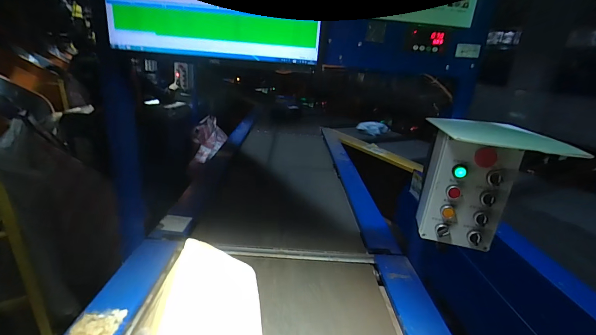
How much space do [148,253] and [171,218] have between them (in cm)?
19.1

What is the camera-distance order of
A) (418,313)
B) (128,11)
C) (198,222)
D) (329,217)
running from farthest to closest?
(329,217) → (198,222) → (418,313) → (128,11)

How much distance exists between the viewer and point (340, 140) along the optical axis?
7.572ft

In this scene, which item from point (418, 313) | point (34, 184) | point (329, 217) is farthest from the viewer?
point (34, 184)

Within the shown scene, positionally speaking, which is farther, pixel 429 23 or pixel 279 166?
pixel 279 166

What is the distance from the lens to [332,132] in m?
2.57

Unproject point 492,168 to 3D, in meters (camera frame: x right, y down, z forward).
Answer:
(0.395, 0.002, 0.627)

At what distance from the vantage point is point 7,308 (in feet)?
4.45

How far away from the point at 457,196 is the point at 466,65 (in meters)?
0.35

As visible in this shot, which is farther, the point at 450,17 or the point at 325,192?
the point at 325,192

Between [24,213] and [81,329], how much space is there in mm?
985

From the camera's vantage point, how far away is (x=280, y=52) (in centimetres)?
71.2

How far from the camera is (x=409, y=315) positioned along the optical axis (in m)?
0.78

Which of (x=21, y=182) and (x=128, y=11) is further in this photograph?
(x=21, y=182)

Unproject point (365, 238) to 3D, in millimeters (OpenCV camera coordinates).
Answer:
(244, 258, 1114)

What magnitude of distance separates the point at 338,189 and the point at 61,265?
4.568ft

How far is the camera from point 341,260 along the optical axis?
1001 mm

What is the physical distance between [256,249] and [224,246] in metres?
0.11

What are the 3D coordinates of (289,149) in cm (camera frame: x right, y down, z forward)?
(-5.7, -11.9, 205.7)

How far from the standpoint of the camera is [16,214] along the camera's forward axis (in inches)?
49.59

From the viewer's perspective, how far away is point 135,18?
0.68m

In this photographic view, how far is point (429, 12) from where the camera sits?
727 mm

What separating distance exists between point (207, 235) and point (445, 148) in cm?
79.2
